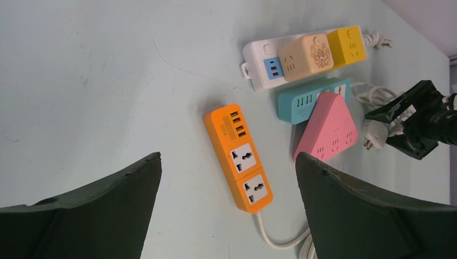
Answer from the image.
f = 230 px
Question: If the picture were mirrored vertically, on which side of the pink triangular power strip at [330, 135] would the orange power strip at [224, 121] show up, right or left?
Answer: left

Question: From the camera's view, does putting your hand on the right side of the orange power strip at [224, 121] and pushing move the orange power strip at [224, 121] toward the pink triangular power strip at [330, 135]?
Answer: no

